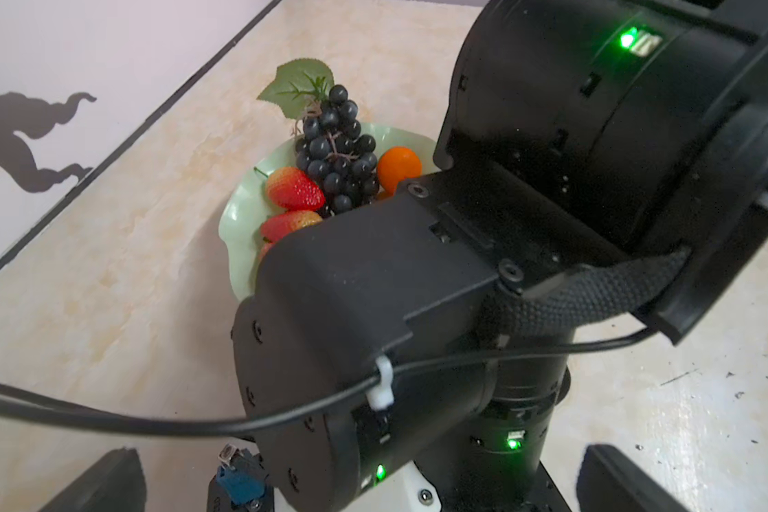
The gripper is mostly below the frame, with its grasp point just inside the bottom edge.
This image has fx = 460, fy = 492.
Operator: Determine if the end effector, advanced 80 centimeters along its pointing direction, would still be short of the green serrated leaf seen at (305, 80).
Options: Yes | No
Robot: No
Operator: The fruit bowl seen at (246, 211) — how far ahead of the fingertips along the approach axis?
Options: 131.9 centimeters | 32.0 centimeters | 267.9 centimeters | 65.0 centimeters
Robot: 32.0 centimeters
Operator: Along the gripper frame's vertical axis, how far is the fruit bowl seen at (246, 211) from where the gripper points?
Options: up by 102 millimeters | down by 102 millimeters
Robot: down by 102 millimeters
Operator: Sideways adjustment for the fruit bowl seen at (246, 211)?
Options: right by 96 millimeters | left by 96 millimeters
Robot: left by 96 millimeters
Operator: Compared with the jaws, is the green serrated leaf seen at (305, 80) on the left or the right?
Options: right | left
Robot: left
